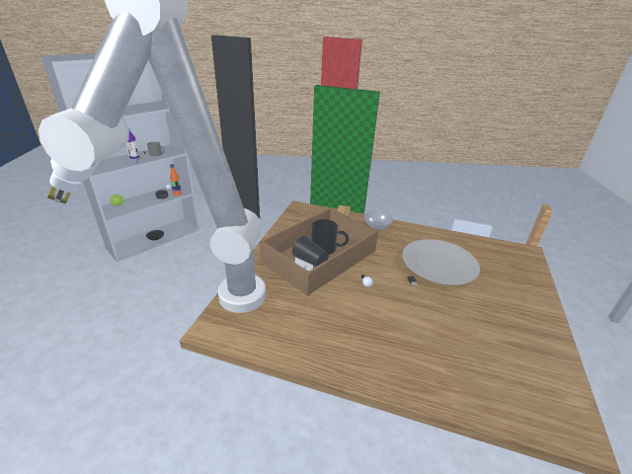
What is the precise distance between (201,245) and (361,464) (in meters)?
1.85

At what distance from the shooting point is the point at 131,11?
0.58 m

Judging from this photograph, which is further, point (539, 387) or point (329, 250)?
point (329, 250)

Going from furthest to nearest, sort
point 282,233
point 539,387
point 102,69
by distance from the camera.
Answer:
point 282,233
point 539,387
point 102,69

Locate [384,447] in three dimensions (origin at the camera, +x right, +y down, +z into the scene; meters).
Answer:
(0.294, 0.904, 1.578)

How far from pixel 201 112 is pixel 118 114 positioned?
0.460ft

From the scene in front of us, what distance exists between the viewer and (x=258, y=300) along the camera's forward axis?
919 mm

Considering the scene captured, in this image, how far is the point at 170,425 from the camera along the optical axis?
5.325ft

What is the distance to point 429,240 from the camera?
3.928ft

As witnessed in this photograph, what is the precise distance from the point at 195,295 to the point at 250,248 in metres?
1.66

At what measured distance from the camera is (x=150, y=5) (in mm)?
576

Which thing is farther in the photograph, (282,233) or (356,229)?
(356,229)

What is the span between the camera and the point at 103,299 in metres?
2.25

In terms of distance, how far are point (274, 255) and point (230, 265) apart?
0.587ft

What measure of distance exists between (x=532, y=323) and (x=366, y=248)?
471 millimetres

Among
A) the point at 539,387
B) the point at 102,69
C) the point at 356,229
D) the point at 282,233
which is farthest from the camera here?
the point at 356,229

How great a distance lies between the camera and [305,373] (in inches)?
30.66

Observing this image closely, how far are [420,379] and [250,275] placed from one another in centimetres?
45.0

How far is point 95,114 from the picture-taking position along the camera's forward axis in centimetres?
60.1

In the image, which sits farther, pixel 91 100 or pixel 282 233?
pixel 282 233

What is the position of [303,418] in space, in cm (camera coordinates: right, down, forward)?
(-5.6, 82.4, 167.4)

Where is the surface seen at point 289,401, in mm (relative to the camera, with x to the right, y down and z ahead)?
(-124, 777, 1740)

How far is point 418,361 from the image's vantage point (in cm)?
81.5
